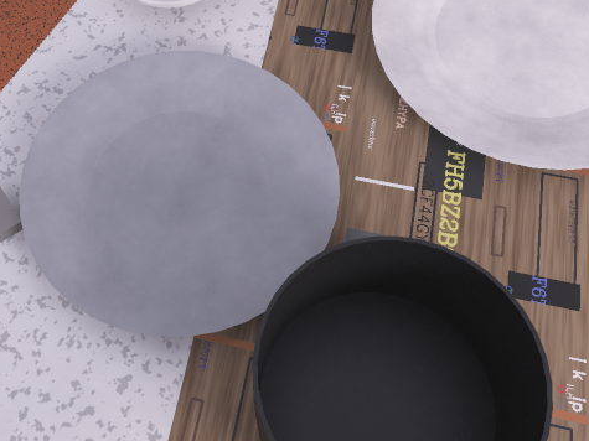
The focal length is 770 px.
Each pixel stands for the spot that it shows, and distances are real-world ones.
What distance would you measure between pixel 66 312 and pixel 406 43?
1.162 ft

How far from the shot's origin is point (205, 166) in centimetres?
60.5

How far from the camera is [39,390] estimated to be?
53.0 cm

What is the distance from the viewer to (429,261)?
50.7cm

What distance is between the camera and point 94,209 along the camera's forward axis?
584 millimetres

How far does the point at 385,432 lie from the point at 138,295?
0.637 ft

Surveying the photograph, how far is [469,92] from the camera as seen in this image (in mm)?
648

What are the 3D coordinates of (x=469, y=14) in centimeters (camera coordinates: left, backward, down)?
(-15.2, -68.2, -18.1)

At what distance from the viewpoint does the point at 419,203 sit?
23.90 inches

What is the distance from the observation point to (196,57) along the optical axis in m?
0.634

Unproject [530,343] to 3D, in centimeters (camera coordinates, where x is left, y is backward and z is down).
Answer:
(-13.8, -47.5, 7.2)

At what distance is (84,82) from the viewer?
0.617 metres
